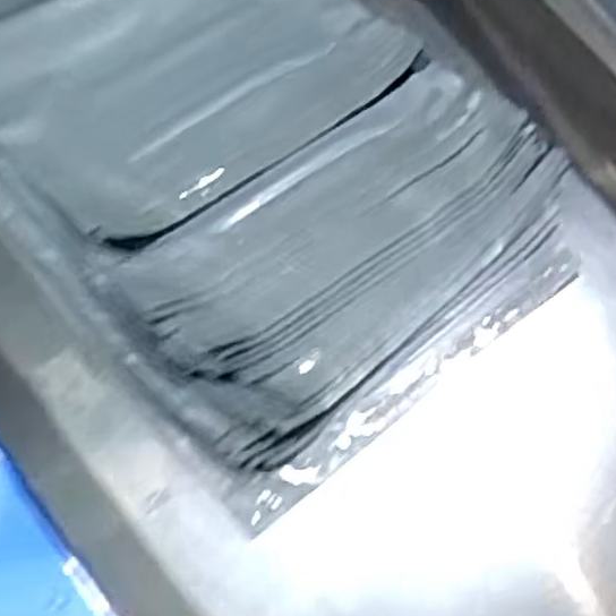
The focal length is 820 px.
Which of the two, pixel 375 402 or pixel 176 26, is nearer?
pixel 375 402

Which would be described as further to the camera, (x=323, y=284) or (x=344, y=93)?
(x=344, y=93)

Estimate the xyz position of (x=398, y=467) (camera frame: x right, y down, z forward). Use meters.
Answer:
(0.060, 0.107, 0.546)

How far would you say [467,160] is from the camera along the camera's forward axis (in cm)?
66.2

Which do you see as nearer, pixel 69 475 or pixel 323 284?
pixel 69 475

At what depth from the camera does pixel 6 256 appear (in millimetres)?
606

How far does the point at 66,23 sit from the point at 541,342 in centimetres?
47.7

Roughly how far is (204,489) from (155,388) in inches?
3.08

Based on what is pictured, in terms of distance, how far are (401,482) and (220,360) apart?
14.5 centimetres

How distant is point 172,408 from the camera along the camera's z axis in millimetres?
540

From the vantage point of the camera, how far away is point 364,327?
583 mm

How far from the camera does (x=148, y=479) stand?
52.0 cm

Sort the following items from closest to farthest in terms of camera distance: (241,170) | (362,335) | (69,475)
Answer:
(69,475) < (362,335) < (241,170)

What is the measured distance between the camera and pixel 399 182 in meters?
0.653

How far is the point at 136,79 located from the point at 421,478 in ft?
1.312

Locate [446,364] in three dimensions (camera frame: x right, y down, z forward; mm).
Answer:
(99, 41, 588)

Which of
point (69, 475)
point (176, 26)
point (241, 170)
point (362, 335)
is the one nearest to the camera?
point (69, 475)

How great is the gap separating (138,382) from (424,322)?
0.207 meters

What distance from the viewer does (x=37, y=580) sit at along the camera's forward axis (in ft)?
1.243

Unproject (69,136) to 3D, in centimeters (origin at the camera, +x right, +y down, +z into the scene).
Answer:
(-18.6, -13.3, 64.2)

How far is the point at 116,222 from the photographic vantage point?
23.76 inches

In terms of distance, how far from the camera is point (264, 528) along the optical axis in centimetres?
50.9

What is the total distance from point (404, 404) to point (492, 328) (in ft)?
0.317
